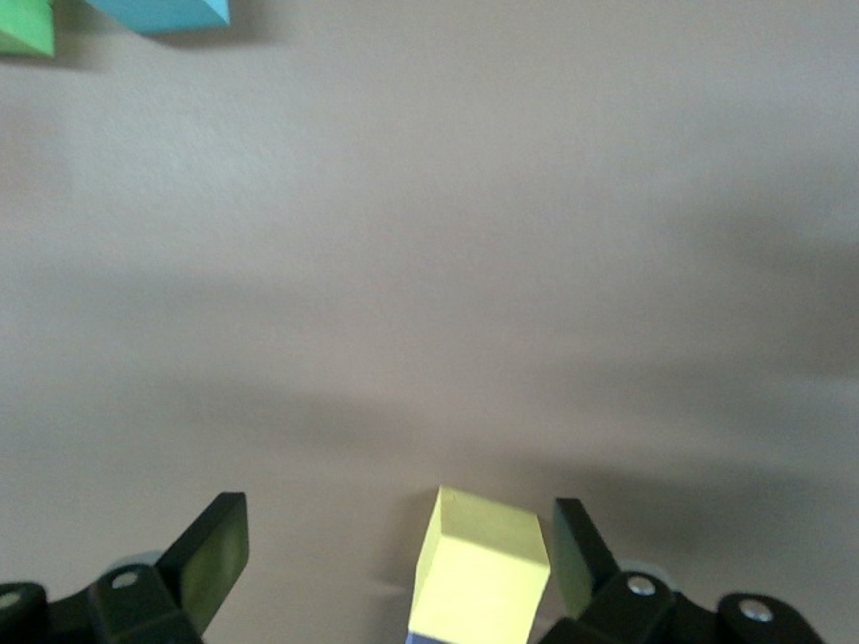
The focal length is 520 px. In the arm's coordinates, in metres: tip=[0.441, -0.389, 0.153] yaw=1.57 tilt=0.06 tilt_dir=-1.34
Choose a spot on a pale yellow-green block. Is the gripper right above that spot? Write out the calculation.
Pale yellow-green block: pixel (481, 576)
Going straight down, the gripper lands at: (431, 401)
Error right in the image ≈ 0.028 m
Error up in the image ≈ -0.081 m
Image right, in the arm's axes = (cos(yaw), sin(yaw)) = (cos(1.57), sin(1.57)) = (0.001, 1.000)
Image up, in the arm's axes = (-sin(yaw), cos(yaw)) = (-1.000, 0.001)
Move = error right × image right + error up × image up = 0.028 × (0.001, 1.000) + (-0.081) × (-1.000, 0.001) = (0.081, 0.028) m
Goal = tip + move = (0.441, -0.389) + (0.081, 0.028) = (0.522, -0.361) m
Length of the move = √(0.081² + 0.028²) = 0.086 m
Lined up (within 0.02 m)? 0.086 ≥ 0.02, so no
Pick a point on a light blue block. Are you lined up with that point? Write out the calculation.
Light blue block: pixel (156, 20)
Going straight down, the gripper lands at: (431, 401)
Error right in the image ≈ -0.151 m
Error up in the image ≈ 0.226 m
Image right, in the arm's axes = (cos(yaw), sin(yaw)) = (cos(1.57), sin(1.57)) = (0.001, 1.000)
Image up, in the arm's axes = (-sin(yaw), cos(yaw)) = (-1.000, 0.001)
Move = error right × image right + error up × image up = -0.151 × (0.001, 1.000) + 0.226 × (-1.000, 0.001) = (-0.226, -0.151) m
Goal = tip + move = (0.441, -0.389) + (-0.226, -0.151) = (0.215, -0.540) m
Length of the move = √((-0.226)² + (-0.151)²) = 0.272 m
Lined up (within 0.02 m)? 0.272 ≥ 0.02, so no
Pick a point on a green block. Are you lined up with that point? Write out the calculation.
Green block: pixel (24, 39)
Going straight down, the gripper lands at: (431, 401)
Error right in the image ≈ -0.225 m
Error up in the image ≈ 0.217 m
Image right, in the arm's axes = (cos(yaw), sin(yaw)) = (cos(1.57), sin(1.57)) = (0.001, 1.000)
Image up, in the arm's axes = (-sin(yaw), cos(yaw)) = (-1.000, 0.001)
Move = error right × image right + error up × image up = -0.225 × (0.001, 1.000) + 0.217 × (-1.000, 0.001) = (-0.217, -0.225) m
Goal = tip + move = (0.441, -0.389) + (-0.217, -0.225) = (0.224, -0.614) m
Length of the move = √((-0.217)² + (-0.225)²) = 0.313 m
Lined up (within 0.02 m)? 0.313 ≥ 0.02, so no
